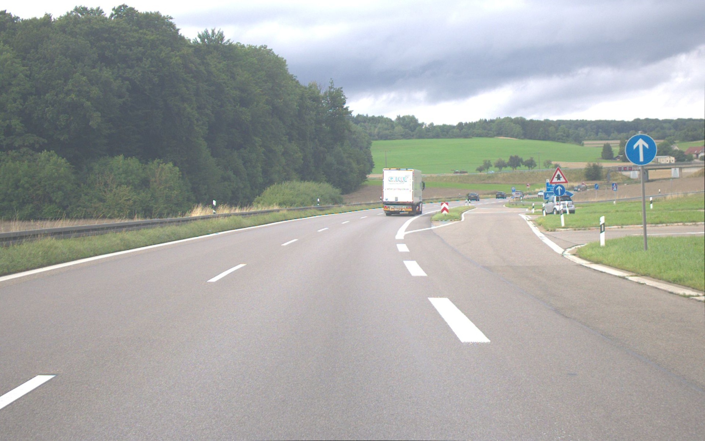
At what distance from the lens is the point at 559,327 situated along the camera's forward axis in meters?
14.8

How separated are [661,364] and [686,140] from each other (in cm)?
1886

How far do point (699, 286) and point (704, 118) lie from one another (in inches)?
368

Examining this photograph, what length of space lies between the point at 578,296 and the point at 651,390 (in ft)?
31.3

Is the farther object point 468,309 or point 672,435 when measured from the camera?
point 468,309

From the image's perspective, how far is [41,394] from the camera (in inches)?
377

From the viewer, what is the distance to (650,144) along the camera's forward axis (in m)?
29.8

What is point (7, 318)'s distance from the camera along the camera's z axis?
50.2ft

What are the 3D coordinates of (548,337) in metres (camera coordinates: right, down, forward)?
(2.19, 1.33, 13.89)

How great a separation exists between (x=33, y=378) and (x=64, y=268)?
15.9 metres

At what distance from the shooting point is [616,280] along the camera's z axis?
2320cm

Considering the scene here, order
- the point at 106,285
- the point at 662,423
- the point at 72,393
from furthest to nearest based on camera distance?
1. the point at 106,285
2. the point at 72,393
3. the point at 662,423

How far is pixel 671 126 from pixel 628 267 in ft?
14.3

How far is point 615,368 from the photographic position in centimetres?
1135

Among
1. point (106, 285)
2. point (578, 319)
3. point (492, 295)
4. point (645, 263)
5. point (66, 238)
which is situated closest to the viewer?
point (578, 319)

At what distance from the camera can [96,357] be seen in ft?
38.8

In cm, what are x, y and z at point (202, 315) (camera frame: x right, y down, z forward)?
(-188, 125, 1602)

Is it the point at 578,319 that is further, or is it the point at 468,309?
the point at 468,309

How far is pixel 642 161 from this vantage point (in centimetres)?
2959

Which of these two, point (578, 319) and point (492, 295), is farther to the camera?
point (492, 295)

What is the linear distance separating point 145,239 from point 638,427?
3028 cm

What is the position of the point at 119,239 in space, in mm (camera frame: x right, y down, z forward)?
(-6301, 625, 34445)

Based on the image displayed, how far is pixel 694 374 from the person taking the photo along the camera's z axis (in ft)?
35.9
